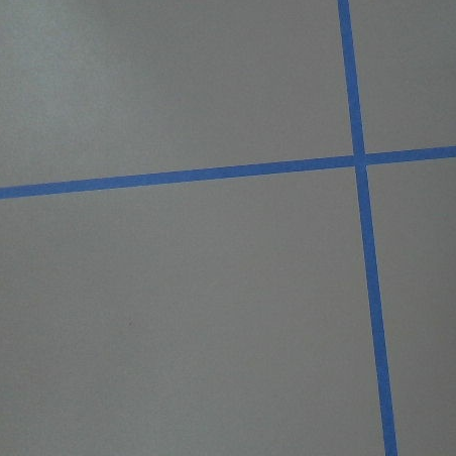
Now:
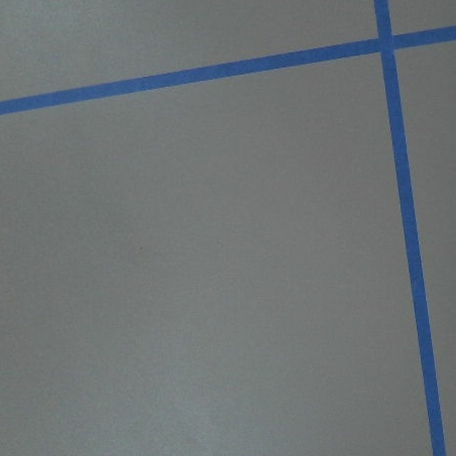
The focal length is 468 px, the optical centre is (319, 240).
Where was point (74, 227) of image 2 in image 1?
[69, 301]
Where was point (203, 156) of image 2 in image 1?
[196, 244]
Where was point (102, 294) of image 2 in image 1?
[86, 366]
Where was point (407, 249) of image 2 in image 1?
[373, 336]
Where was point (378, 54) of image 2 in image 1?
[353, 168]
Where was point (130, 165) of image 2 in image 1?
[129, 248]
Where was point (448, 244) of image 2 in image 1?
[410, 333]
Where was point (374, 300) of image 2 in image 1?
[343, 382]
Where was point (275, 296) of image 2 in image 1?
[251, 375]
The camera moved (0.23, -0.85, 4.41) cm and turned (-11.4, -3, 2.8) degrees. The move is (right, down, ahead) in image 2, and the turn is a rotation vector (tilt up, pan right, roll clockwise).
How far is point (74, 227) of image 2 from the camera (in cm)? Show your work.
Same point in image 1: (69, 301)
Lens distortion: small
With the camera's turn undone = (69, 301) rotated by (11.4, 3, -2.8) degrees = (103, 218)
Disparity in x = 103 - 74 = 29 px
Pixels from centre = 103 - 319 = -216 px
Depth = (focal length * move right - pixels from centre * move ahead) / disparity = (468 * 0.23 - (-216) * 4.41) / 29 = (107.64 - (-952.56)) / 29 = 1060.2 / 29 = 36.6 cm
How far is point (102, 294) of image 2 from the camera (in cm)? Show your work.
Same point in image 1: (86, 366)
Lens distortion: small
With the camera's turn undone = (86, 366) rotated by (11.4, 3, -2.8) degrees = (127, 278)
Disparity in x = 127 - 102 = 25 px
Pixels from centre = 127 - 319 = -192 px
Depth = (focal length * move right - pixels from centre * move ahead) / disparity = (468 * 0.23 - (-192) * 4.41) / 25 = (107.64 - (-846.72)) / 25 = 954.36 / 25 = 38.2 cm
